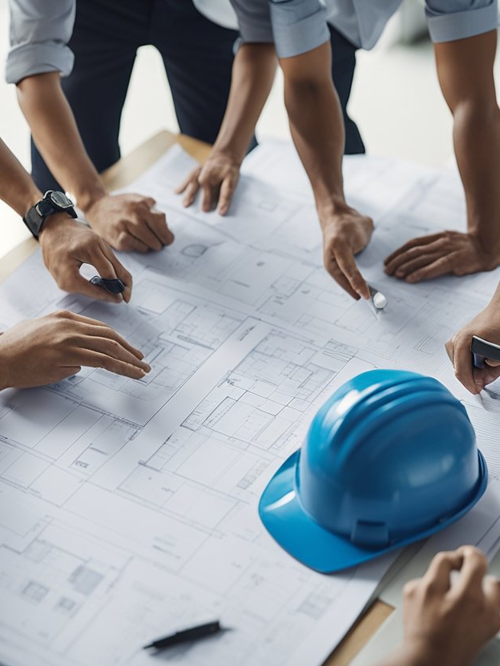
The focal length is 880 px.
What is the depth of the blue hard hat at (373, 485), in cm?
93.9
